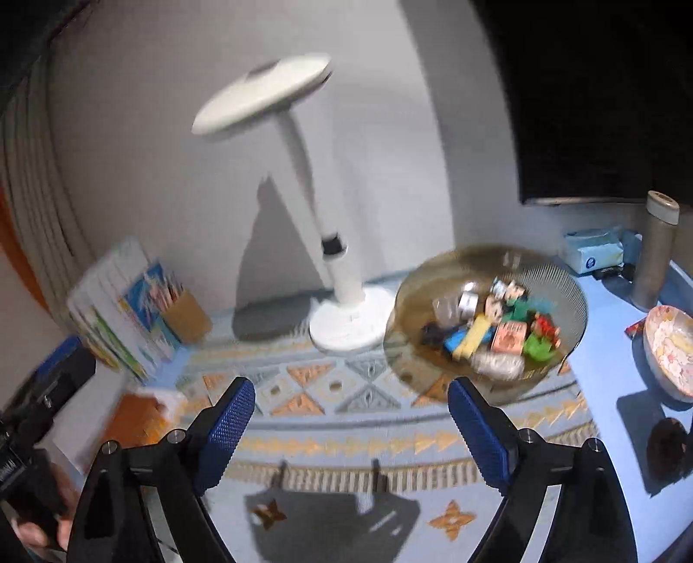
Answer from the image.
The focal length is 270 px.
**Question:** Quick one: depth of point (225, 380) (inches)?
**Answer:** 17.5 in, roughly.

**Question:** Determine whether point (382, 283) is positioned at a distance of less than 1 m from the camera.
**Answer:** Yes

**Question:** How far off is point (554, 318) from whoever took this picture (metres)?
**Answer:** 0.315 m.

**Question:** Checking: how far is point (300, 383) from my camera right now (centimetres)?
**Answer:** Close to 39.2 cm.

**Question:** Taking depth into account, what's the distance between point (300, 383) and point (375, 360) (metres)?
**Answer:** The distance is about 0.119 m.

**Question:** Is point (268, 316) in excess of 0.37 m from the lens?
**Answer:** Yes

